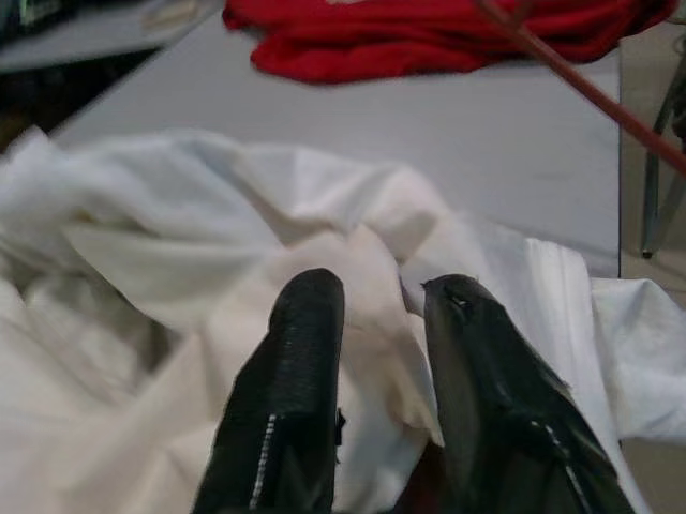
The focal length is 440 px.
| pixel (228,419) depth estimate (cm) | 6 |
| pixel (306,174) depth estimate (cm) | 21 |
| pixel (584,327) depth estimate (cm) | 19 |
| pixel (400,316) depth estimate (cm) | 12 |
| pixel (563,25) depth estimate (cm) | 39 |
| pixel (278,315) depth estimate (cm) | 8 |
